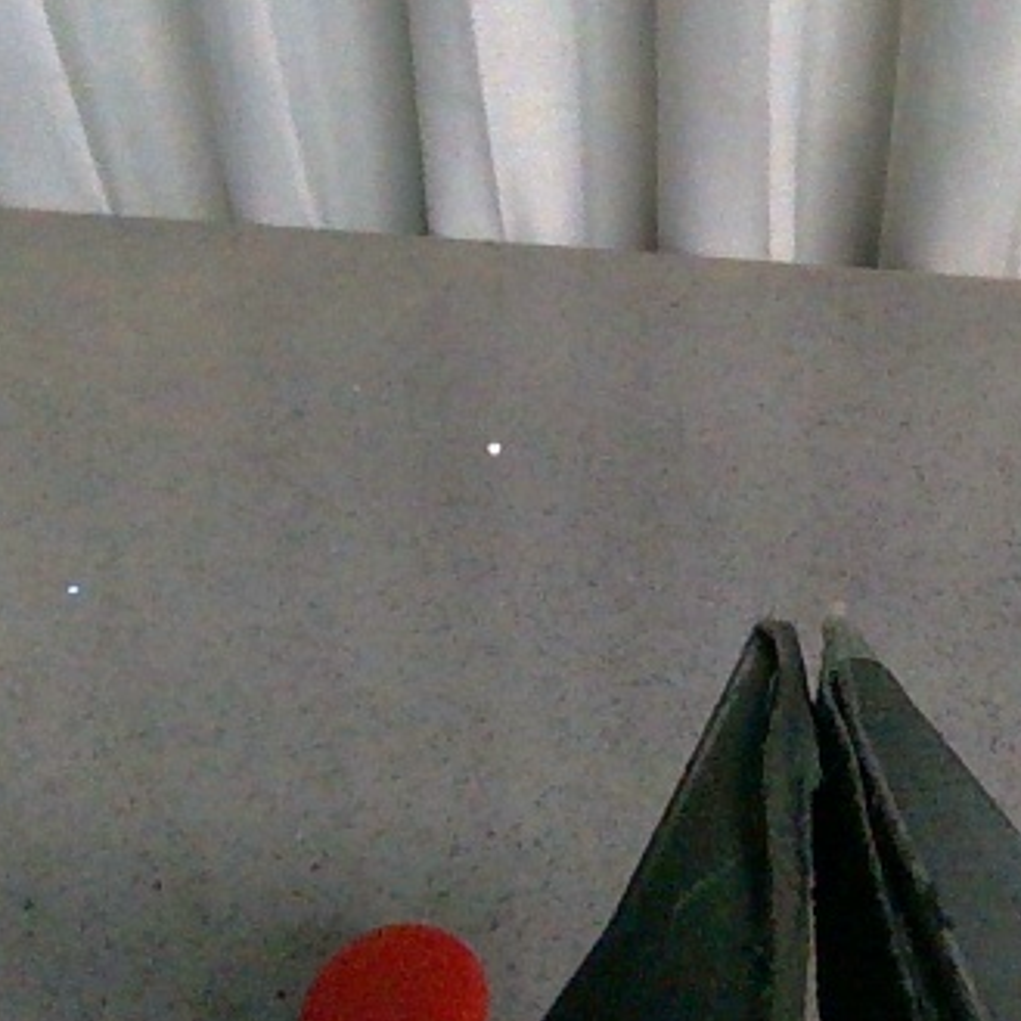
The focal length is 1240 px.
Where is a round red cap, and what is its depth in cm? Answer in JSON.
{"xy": [395, 1016], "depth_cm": 24.9}
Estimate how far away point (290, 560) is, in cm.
48.3
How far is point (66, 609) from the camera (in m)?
0.46
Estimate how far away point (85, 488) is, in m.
0.52
